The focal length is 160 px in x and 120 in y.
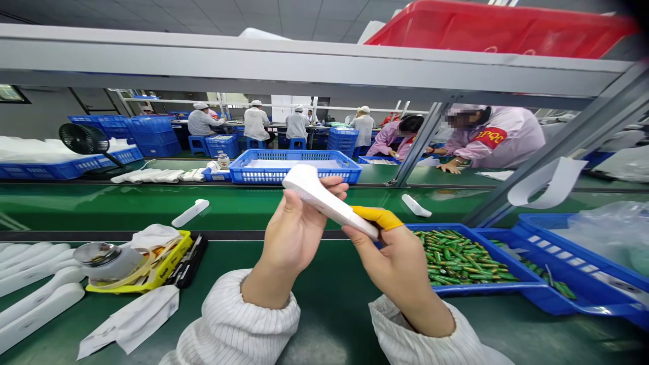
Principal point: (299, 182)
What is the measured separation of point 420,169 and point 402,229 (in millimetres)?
1605

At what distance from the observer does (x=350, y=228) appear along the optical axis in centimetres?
17.5

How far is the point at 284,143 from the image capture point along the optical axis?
15.203 ft

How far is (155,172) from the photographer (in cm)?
77.3

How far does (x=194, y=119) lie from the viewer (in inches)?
116.88

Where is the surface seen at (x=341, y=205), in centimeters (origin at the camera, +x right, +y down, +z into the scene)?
(4.5, 3.3, 17.1)

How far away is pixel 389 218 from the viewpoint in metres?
0.160

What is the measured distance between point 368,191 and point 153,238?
811 millimetres

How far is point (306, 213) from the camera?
0.180 meters

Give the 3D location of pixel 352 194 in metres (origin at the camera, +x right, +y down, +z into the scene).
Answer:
(0.259, 0.073, 0.777)

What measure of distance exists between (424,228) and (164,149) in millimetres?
4293

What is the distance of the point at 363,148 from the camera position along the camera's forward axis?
151.41 inches

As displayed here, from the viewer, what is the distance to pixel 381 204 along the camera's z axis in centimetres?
84.7

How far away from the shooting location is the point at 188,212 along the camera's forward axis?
50.5 centimetres

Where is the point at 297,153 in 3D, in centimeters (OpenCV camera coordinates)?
(-1.4, -25.2, 104.3)
